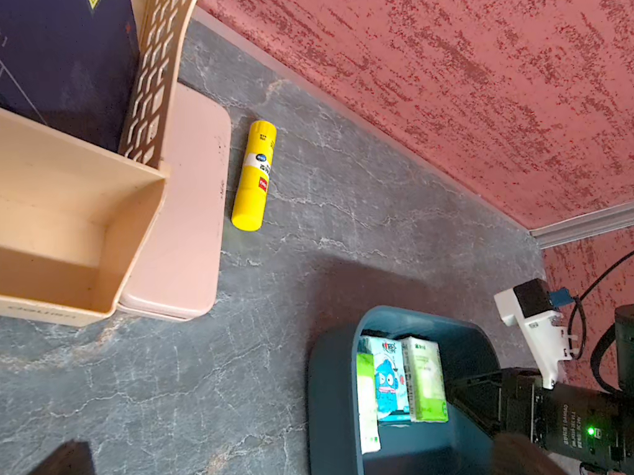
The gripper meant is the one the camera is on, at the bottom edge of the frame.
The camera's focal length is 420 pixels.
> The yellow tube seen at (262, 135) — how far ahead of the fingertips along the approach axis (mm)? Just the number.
306
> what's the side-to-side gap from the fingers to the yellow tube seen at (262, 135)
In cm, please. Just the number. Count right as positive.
-2.7
